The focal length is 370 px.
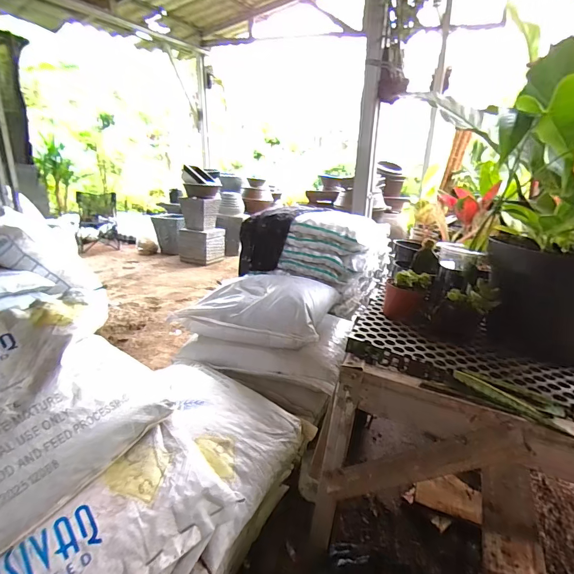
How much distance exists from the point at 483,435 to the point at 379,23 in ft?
5.404

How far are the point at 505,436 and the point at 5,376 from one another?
2.383 ft

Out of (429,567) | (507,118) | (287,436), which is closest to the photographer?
(507,118)

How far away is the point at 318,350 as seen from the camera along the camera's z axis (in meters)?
1.034

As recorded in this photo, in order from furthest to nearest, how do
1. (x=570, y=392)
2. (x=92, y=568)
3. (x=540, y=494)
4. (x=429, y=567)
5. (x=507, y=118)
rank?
(x=540, y=494) → (x=429, y=567) → (x=507, y=118) → (x=570, y=392) → (x=92, y=568)

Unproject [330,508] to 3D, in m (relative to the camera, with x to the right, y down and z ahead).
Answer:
(0.083, 0.417, 0.693)

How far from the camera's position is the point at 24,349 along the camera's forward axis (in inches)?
23.33

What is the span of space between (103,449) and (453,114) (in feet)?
4.624

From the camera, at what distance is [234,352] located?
106.2 cm

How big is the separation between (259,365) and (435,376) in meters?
0.545

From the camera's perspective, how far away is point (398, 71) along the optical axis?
159.9 centimetres

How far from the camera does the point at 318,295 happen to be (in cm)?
112.0

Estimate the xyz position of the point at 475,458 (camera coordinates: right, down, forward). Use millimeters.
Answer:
(277, 252, 542)

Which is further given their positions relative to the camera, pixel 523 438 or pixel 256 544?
pixel 256 544

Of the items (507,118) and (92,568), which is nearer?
(92,568)

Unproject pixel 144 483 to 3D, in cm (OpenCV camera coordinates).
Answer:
(-22.1, 30.6, 57.2)

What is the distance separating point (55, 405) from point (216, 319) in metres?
0.587

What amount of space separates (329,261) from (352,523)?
2.578 feet

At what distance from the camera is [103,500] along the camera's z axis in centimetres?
53.9

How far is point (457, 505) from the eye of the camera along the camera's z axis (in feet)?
3.270

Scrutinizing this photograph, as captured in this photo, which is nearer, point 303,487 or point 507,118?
point 507,118

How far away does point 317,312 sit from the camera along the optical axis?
3.548 feet

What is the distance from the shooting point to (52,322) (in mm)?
636
